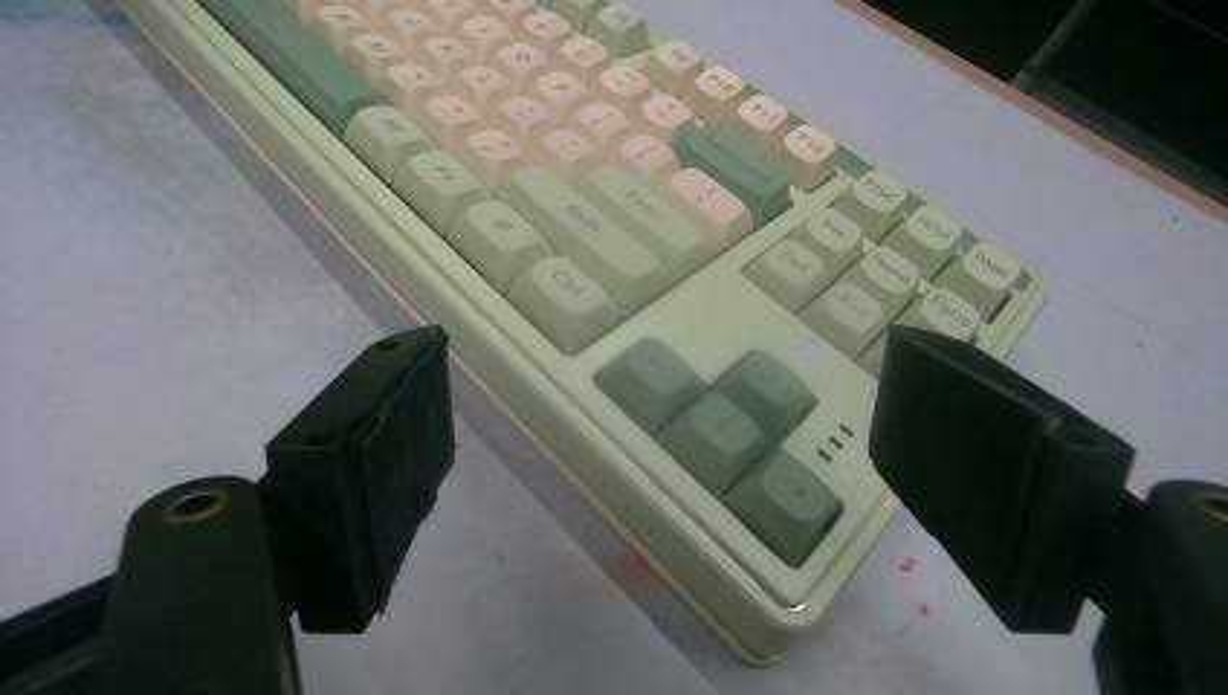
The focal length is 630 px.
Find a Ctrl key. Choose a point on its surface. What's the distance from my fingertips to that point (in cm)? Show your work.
Where the fingertips would meet: pixel (661, 395), depth ≈ 11.2 cm
Ctrl key: pixel (557, 296), depth ≈ 14.3 cm
Forward = object depth - fingertip depth = 14.3 - 11.2 = 3.1 cm
Right of the fingertips ≈ -2.1 cm
Down from the fingertips ≈ -2.0 cm
Total distance = √(forward² + right² + down²) = √(3.1² + (-2.1)² + (-2.0)²) = 4.2 cm
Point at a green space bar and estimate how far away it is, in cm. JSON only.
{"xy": [291, 50], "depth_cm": 18.1}
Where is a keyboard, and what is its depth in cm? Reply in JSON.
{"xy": [661, 256], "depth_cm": 16.3}
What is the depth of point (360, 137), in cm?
16.7
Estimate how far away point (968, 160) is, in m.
0.31
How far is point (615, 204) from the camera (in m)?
0.17
